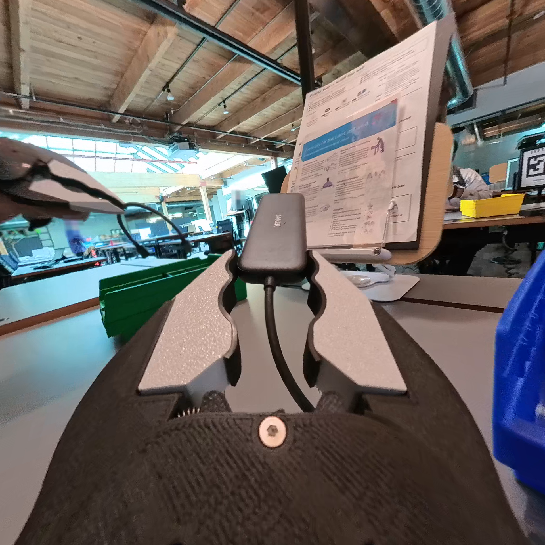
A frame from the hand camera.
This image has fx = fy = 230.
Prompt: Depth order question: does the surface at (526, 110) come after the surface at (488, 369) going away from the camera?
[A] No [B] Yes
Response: [B]

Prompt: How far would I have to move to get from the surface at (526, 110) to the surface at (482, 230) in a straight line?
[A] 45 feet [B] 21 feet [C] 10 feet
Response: [B]

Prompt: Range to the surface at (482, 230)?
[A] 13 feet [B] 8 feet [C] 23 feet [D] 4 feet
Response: [D]

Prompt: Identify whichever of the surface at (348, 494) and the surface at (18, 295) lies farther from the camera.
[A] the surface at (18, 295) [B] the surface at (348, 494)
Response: [A]

